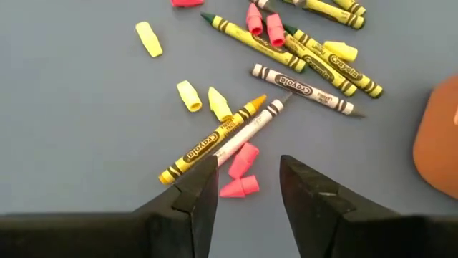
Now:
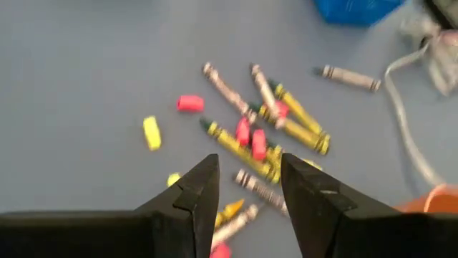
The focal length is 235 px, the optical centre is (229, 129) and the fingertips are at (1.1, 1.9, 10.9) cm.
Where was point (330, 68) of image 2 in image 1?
out of view
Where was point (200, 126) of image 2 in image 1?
[202, 20]
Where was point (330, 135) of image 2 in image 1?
[366, 8]
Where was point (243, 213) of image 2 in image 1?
[266, 111]
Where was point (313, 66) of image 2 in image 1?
out of view
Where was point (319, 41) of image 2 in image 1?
out of view
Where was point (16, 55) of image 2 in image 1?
out of view
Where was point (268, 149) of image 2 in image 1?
[286, 35]
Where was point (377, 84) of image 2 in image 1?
out of view
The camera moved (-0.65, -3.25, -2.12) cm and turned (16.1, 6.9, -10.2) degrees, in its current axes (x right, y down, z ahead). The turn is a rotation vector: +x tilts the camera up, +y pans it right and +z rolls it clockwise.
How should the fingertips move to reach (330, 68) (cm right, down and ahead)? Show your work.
Match in image 1: out of view, so can't triangulate
Depth by eye ≈ 28.5 cm
Right of the camera ≈ 12.4 cm
Down from the camera ≈ -7.4 cm
From the fingertips = (right, down, depth) − fingertips = (12.4, -7.4, 28.5) − (1.1, 1.9, 10.9) = (11.3, -9.3, 17.6) cm
Would the fingertips close on that exact spot? no
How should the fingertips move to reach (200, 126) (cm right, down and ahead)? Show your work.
Match in image 1: (202, 20)
Lens distortion: small
Without the rotation = (202, 20) rotated by (-16.1, -6.9, 10.2) degrees = (189, 86)
Disparity in y = 86 − 126 = -40 px
Pixels from centre = 86 − 129 = -43 px
Depth = (focal length × move down − pixels from centre × move ahead) / disparity = (235 × (-3.25) − (-43) × (-2.12)) / (-40) = (-763.75 − 91.16) / (-40) = -854.91 / (-40) = 21.4 cm
Right of the camera = (x − centre x) × depth / focal length = (200 − 229) × 21.4 / 235 = -2.6 cm
Down from the camera = (y − centre y) × depth / focal length = (126 − 129) × 21.4 / 235 = -0.3 cm
From the fingertips = (right, down, depth) − fingertips = (-2.6, -0.3, 21.4) − (1.1, 1.9, 10.9) = (-3.7, -2.2, 10.5) cm
Would the fingertips close on that exact spot? no
